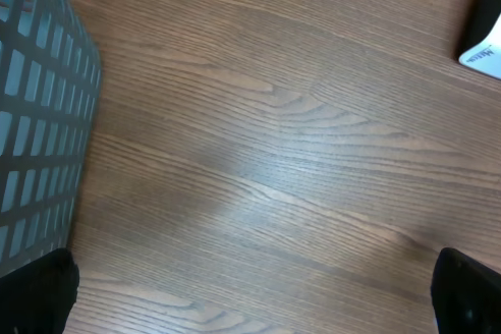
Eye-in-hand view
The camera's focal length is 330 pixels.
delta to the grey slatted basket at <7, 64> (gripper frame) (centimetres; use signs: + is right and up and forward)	(-12.1, +3.7, +10.4)
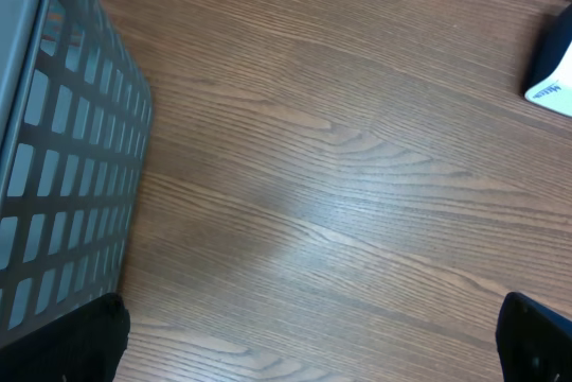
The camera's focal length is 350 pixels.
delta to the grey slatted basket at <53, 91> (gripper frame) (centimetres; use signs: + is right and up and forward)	(-12.1, +4.2, +10.5)
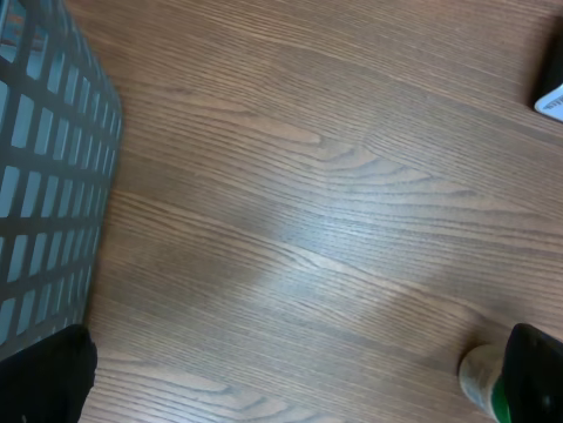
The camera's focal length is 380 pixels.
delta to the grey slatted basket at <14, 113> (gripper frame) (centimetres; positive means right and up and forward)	(-12.2, +3.7, +10.4)
